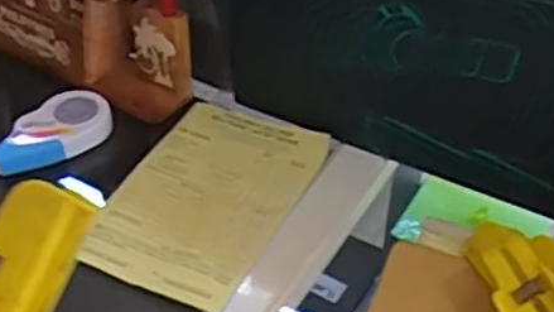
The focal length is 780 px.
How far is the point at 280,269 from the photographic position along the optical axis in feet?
1.404

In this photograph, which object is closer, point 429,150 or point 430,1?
point 430,1

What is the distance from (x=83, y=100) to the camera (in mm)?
518

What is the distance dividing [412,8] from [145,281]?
20.5 cm

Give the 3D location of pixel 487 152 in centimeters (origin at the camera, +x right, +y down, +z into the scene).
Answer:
(12.0, -0.2, 45.0)

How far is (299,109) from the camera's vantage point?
1.643 ft

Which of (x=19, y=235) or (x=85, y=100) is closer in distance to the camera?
(x=19, y=235)

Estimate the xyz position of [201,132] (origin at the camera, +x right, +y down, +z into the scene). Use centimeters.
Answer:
(-5.0, -1.6, 51.2)

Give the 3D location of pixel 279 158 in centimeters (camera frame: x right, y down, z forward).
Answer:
(0.2, 0.2, 49.6)

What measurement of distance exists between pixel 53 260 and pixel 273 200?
22.5 centimetres

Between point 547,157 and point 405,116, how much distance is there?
0.081m

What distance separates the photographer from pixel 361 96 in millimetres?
467

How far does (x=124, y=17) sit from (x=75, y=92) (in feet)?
0.198

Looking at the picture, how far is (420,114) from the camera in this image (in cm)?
45.4

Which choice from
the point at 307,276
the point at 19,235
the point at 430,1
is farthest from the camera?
the point at 307,276

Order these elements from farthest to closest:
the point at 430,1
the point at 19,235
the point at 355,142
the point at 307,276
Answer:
the point at 355,142 → the point at 307,276 → the point at 430,1 → the point at 19,235

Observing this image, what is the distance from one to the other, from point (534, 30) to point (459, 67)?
4.5 cm

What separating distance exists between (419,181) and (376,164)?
15.0 cm

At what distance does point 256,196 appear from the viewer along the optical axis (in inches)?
18.65

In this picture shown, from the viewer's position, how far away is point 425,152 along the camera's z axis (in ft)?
1.558

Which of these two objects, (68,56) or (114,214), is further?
(68,56)

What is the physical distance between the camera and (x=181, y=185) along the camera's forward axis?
1.566 feet

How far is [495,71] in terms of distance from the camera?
1.349 ft
